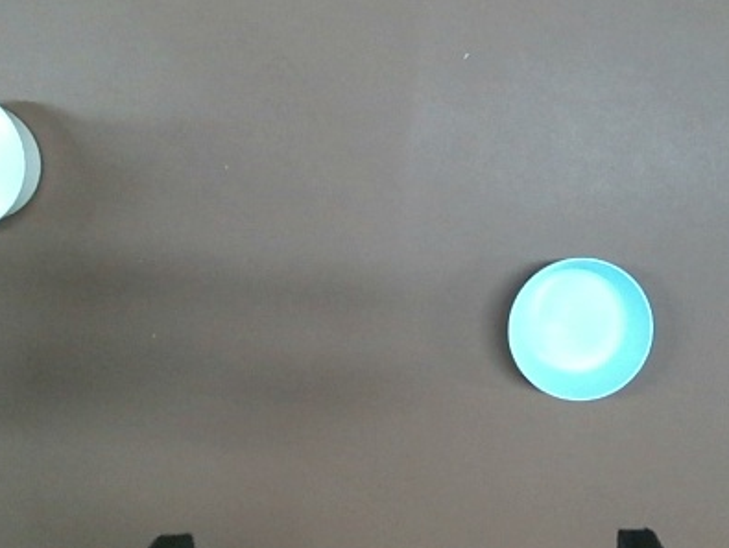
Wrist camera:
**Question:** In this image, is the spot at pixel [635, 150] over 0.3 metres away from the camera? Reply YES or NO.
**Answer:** YES

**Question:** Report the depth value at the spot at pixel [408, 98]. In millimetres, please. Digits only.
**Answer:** 613

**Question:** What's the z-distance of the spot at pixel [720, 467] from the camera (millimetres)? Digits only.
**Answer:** 604

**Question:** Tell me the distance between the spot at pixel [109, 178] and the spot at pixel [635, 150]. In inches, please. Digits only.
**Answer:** 18

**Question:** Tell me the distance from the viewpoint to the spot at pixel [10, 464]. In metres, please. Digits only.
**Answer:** 0.70

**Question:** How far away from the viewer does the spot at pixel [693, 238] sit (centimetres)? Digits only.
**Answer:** 59

